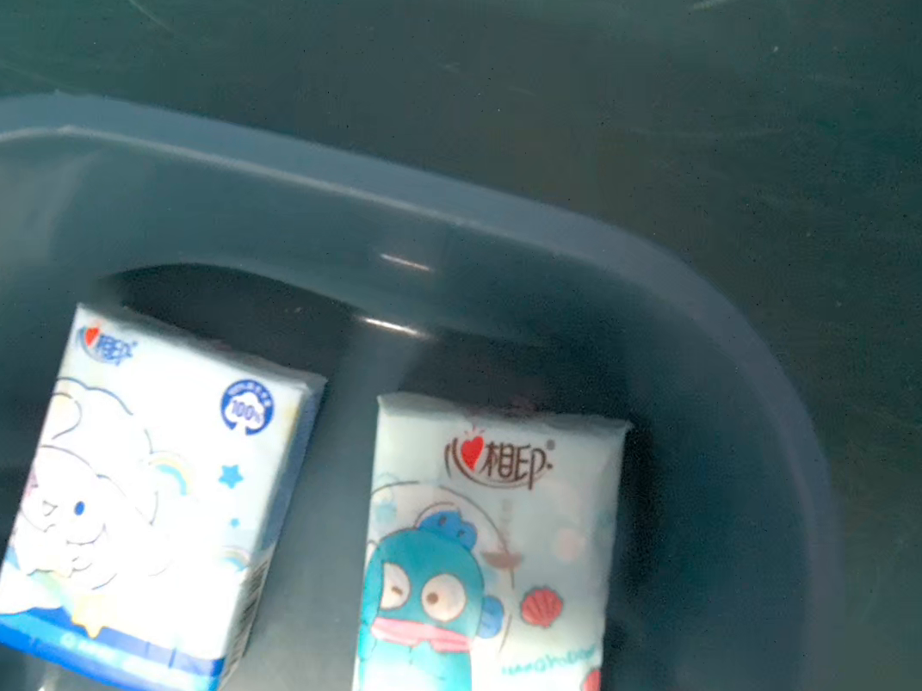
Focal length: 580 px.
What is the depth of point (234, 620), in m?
0.123
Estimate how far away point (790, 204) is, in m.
0.145
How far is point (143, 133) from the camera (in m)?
0.082
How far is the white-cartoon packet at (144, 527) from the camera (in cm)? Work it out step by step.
Real span ≈ 7.0 cm
Endpoints: (98, 679), (203, 340)
Span in the image = √((203 - 98)² + (679 - 340)²) = 355 px
Depth = focal length × real span / span in the image = 580 × 7.0 / 355 = 11.4 cm
